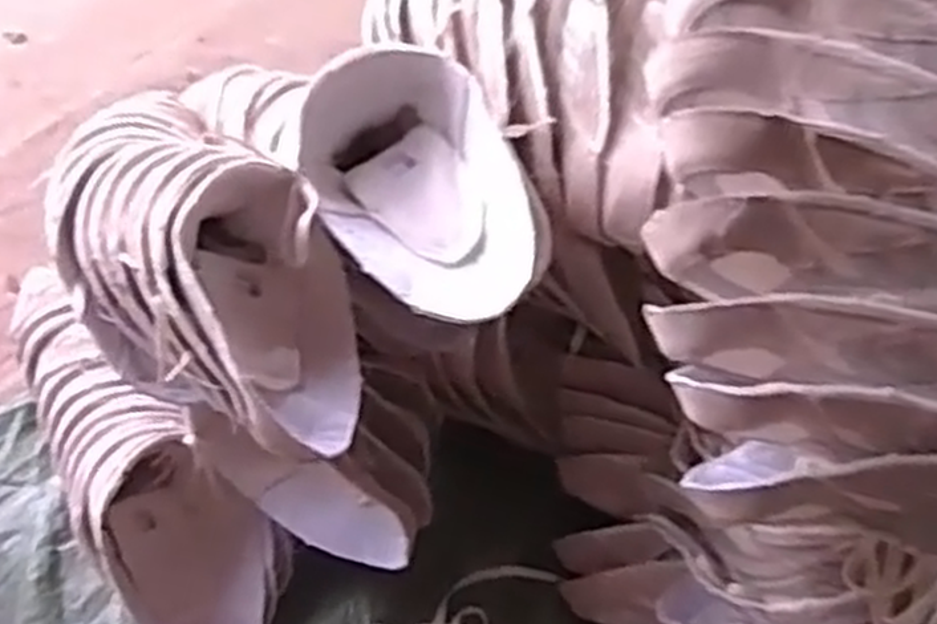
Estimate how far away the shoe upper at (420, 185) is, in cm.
75.4
